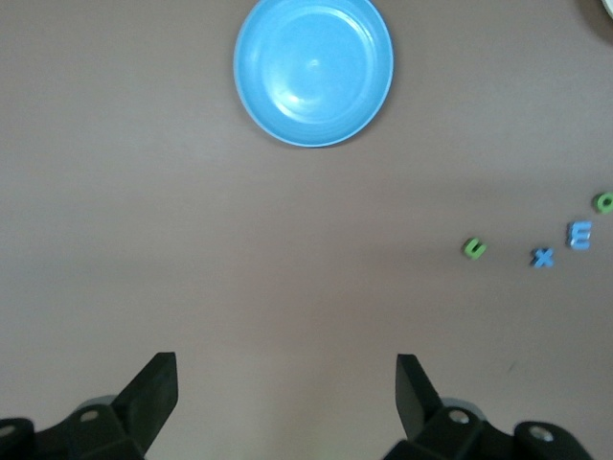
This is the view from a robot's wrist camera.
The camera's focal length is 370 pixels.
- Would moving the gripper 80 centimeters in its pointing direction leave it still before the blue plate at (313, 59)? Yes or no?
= No
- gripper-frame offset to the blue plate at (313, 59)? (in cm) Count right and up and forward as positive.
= [1.5, 26.0, 34.0]
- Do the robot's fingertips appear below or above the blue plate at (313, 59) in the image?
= Below
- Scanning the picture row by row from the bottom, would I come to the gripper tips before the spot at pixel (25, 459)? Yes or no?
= No
